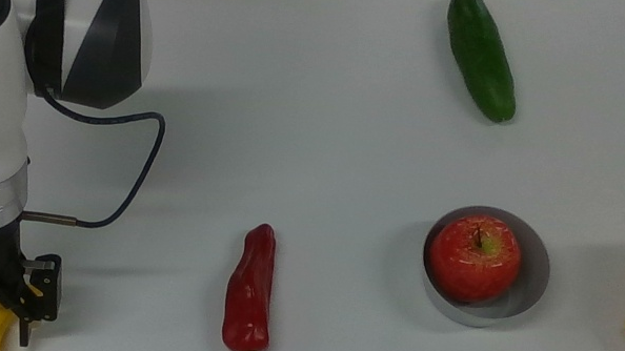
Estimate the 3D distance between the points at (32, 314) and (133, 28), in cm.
27.3
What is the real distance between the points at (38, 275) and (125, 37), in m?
0.223
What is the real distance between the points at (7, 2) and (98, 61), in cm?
9.4
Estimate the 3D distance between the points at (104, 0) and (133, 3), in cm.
2.2
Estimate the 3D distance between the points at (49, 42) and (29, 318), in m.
0.256
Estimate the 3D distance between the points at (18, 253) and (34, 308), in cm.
6.7
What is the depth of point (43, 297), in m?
0.805
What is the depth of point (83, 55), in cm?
68.9
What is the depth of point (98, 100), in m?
0.723
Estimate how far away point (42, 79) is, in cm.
70.4
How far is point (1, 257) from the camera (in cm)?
75.1
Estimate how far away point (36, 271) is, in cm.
79.1
